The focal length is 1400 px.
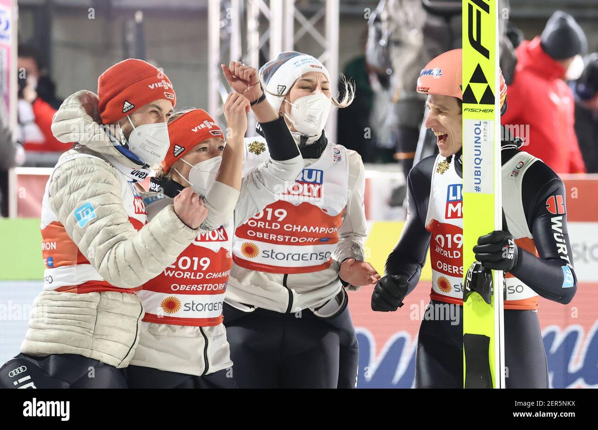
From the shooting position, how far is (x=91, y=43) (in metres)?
18.7

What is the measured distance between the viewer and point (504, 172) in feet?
17.1

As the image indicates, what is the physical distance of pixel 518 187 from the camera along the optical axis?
16.9 ft

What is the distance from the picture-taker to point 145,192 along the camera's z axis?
4.96m

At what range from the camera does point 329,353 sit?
17.6 feet

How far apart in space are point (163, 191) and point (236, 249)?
0.59 meters

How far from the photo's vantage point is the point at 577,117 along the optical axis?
45.7ft

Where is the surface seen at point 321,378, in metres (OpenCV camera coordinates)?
(0.09, 0.62, 5.32)

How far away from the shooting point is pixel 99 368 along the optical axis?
172 inches

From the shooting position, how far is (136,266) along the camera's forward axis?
4187 millimetres

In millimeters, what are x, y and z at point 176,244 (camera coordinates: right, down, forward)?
(-368, 89, 4215)

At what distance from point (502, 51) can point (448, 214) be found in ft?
13.8

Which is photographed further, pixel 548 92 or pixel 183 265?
pixel 548 92

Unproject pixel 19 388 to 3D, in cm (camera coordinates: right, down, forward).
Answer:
(-86, 54, 432)

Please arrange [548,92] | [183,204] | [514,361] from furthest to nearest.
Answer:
[548,92] > [514,361] > [183,204]

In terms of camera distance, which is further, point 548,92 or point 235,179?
point 548,92

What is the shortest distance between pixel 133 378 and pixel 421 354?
1332 millimetres

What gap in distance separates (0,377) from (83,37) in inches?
586

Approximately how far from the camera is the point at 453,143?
5348 millimetres

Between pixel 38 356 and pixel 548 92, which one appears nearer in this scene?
pixel 38 356

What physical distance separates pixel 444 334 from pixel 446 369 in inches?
5.3

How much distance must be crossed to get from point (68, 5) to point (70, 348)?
47.4 feet

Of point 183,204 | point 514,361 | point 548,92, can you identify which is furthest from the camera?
point 548,92
